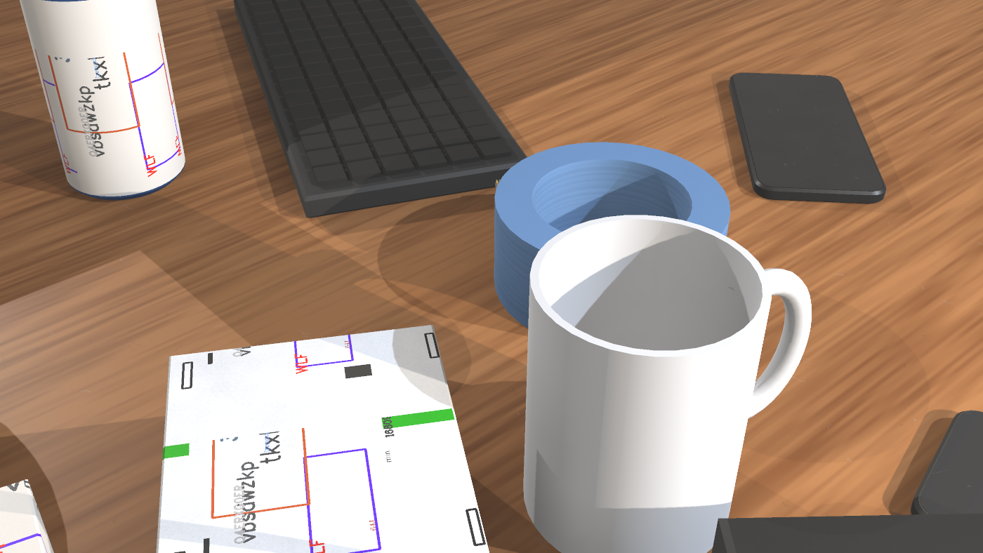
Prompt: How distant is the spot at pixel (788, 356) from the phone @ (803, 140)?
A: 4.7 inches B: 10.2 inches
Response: B

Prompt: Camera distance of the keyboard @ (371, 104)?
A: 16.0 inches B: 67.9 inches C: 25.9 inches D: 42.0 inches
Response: C

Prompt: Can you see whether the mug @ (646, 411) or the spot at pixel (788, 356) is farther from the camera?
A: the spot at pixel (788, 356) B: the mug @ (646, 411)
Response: A

